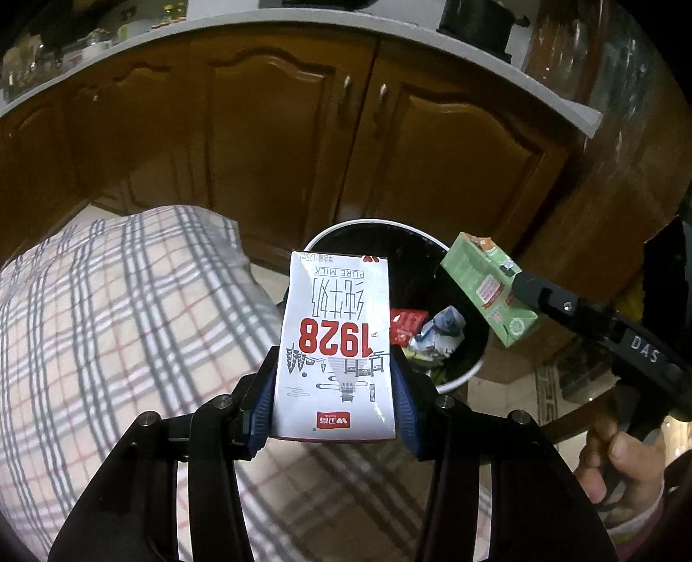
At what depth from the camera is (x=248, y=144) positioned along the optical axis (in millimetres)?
569

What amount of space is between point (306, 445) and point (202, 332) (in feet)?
0.395

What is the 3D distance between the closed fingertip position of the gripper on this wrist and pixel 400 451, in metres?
0.107

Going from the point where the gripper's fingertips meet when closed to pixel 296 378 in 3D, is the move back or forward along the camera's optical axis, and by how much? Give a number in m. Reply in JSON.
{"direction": "back", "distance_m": 0.037}

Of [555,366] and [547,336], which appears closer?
[547,336]

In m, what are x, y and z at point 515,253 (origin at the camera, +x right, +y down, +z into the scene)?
(0.520, -0.086, 0.631)

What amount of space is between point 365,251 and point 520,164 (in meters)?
0.432

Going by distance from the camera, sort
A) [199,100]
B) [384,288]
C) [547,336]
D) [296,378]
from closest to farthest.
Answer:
[296,378]
[384,288]
[199,100]
[547,336]

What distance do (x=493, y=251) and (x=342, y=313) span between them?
5.09 inches

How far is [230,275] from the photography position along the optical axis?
0.767 ft

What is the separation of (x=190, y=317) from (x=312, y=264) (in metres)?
0.148

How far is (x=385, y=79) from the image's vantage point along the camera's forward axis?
1.291 ft

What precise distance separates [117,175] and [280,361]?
45.83 inches

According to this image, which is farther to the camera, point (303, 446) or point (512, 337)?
point (303, 446)

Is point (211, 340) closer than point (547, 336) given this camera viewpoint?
Yes

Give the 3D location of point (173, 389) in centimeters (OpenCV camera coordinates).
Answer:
(-12.2, 8.0, 16.5)

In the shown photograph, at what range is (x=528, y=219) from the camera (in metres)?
0.496

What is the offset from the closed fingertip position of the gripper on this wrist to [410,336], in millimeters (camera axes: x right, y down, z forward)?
(88, 26, 163)

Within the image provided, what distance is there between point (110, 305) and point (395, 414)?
260 millimetres

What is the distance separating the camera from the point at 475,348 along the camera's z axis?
23.3cm

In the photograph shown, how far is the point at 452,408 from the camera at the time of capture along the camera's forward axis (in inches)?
2.76

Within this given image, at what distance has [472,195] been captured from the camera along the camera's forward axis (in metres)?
0.513

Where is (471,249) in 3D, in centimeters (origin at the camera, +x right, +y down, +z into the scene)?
(9.6, -2.4, 16.8)

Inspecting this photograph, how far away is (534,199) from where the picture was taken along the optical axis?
457mm

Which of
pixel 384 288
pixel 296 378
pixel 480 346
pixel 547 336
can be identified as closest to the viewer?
pixel 296 378

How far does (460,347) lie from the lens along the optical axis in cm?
26.0

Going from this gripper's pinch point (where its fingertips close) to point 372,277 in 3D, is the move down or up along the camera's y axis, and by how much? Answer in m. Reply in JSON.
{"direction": "up", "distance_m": 0.038}
